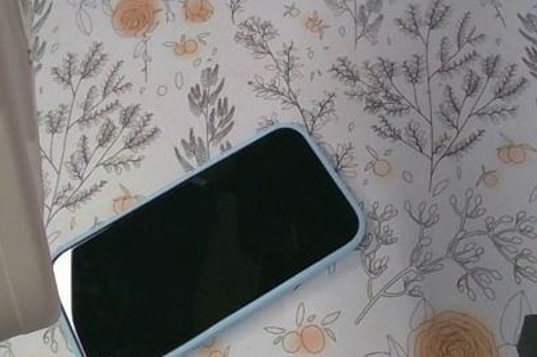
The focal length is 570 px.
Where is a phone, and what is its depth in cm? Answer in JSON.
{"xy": [220, 241], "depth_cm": 27.9}
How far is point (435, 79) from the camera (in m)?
0.315
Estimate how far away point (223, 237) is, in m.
0.280
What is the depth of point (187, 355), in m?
0.272
